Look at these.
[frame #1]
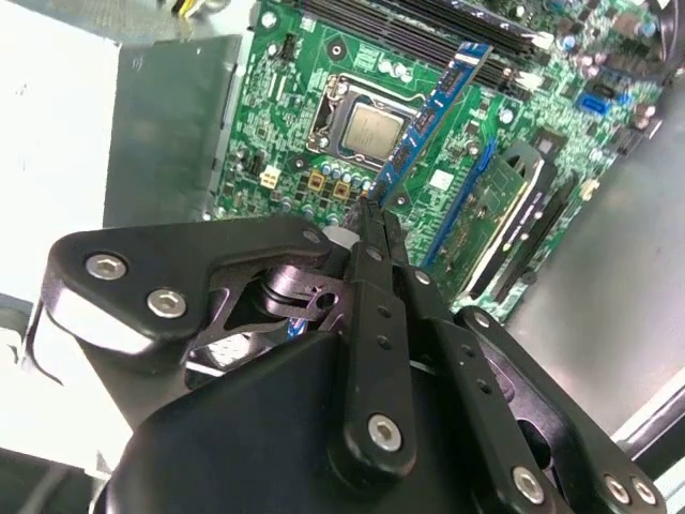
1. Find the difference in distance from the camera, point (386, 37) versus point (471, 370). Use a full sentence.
The camera's distance to point (386, 37) is greater than its distance to point (471, 370) by 15.7cm.
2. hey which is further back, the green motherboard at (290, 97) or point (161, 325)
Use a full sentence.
Of the green motherboard at (290, 97) and point (161, 325), the camera is farther from the green motherboard at (290, 97).
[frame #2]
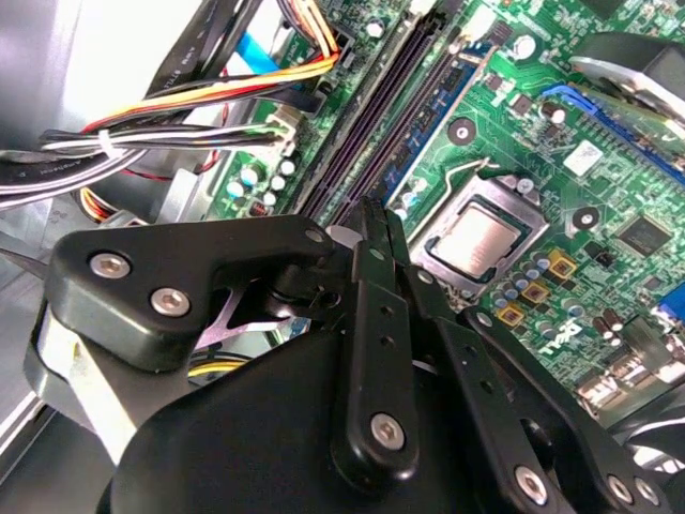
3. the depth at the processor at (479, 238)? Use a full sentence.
The camera is separated from the processor at (479, 238) by 20.2cm.
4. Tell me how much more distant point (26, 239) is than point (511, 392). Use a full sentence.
Point (26, 239) is more remote from the camera than point (511, 392) by 6.7cm.
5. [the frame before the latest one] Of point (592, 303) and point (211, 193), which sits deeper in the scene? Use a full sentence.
For point (592, 303) versus point (211, 193), the deeper object is point (211, 193).
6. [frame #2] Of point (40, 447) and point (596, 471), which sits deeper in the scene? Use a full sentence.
Out of point (40, 447) and point (596, 471), the one further from the camera is point (40, 447).
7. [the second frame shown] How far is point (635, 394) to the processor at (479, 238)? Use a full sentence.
Measured in 3D, the distance from point (635, 394) to the processor at (479, 238) is 13.3cm.
